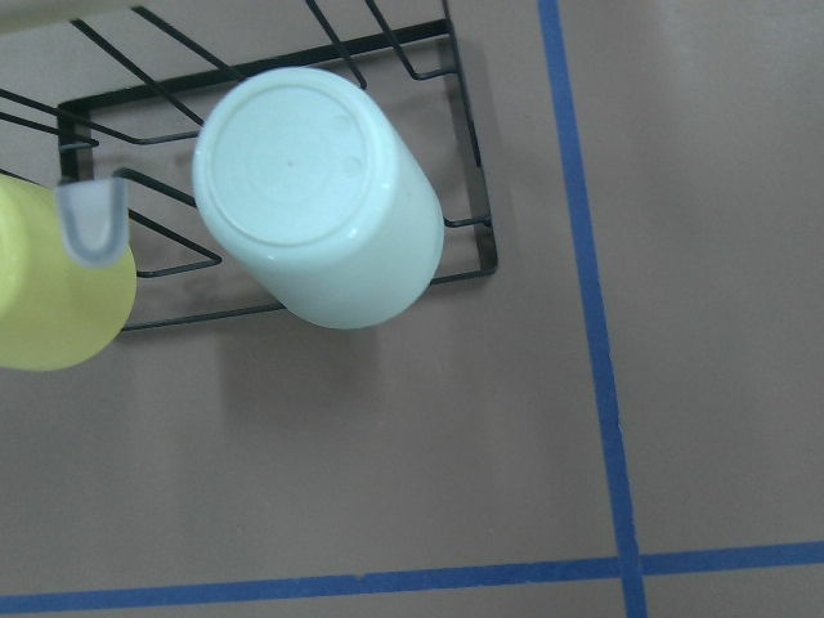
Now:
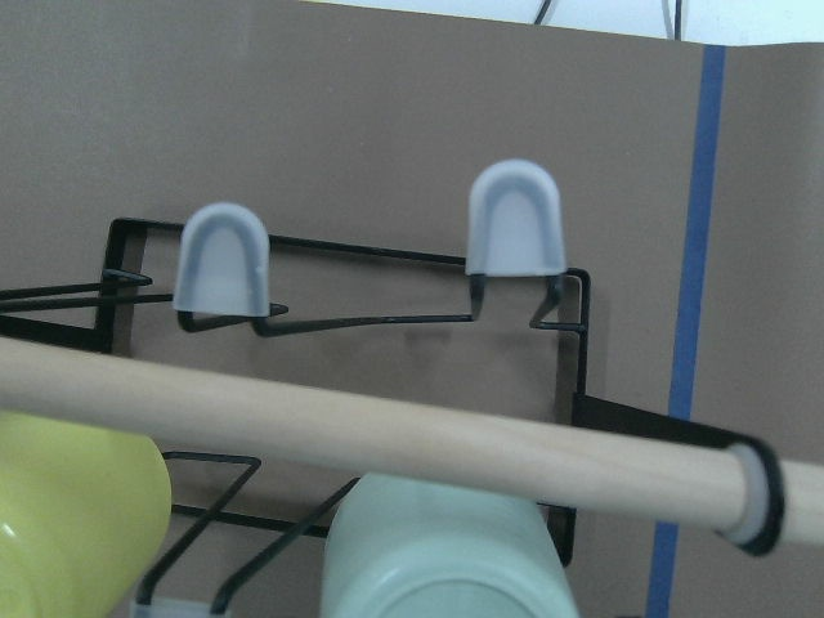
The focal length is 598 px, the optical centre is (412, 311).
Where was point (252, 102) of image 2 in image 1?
out of view
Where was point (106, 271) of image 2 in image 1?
[61, 147]
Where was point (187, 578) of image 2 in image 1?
[190, 380]
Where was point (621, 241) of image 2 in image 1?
out of view
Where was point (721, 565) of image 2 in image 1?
[634, 238]
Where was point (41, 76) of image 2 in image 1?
out of view
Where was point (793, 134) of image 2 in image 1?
out of view
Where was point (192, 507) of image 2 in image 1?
[179, 320]
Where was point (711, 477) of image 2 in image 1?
out of view
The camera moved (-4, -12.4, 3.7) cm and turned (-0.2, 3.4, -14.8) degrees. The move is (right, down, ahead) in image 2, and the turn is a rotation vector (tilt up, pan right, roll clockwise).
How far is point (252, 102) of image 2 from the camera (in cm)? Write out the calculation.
In image 1: out of view, so can't triangulate
Depth by eye ≈ 30.1 cm
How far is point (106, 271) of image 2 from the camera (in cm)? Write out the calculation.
In image 1: (61, 147)
Lens distortion: small
With the camera's turn undone = (61, 147) rotated by (0.2, -3.4, 14.8) degrees = (68, 47)
Parallax in y = 47 − 271 = -224 px
Pixels from centre = 47 − 311 = -264 px
Depth = (focal length × move down − pixels from centre × move ahead) / parallax = (598 × (-12.4) − (-264) × 3.7) / (-224) = (-7415.2 − (-976.8)) / (-224) = -6438.4 / (-224) = 28.7 cm
